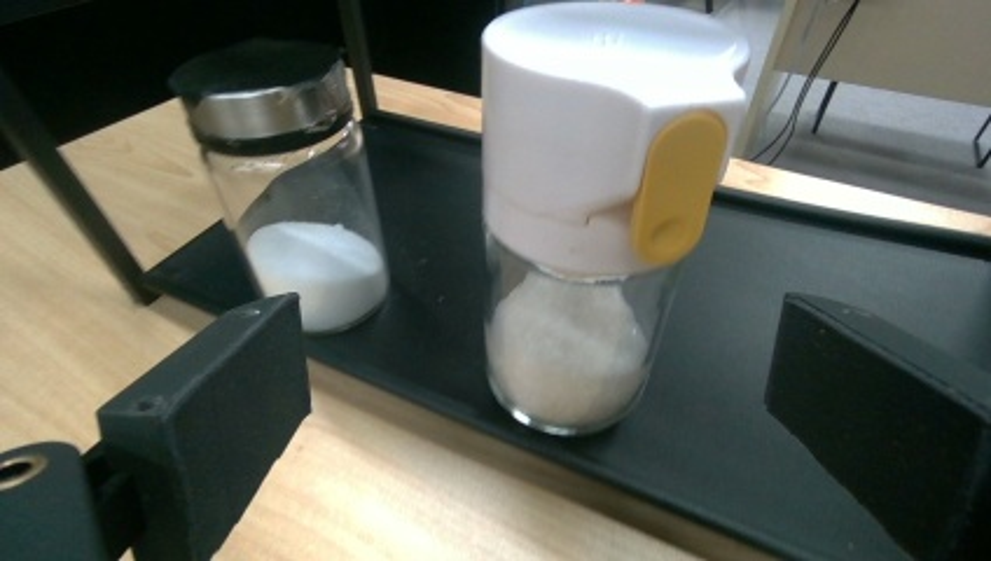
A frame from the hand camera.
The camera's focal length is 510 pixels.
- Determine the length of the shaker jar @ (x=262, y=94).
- approx. 114mm
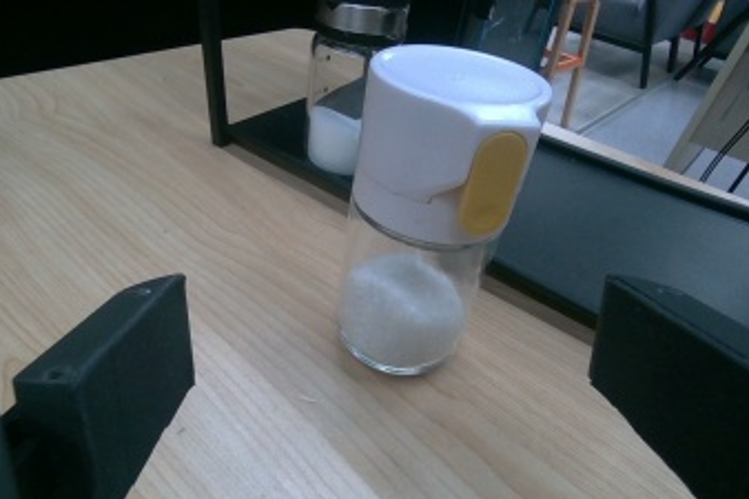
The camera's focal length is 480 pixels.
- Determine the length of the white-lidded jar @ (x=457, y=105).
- approx. 129mm
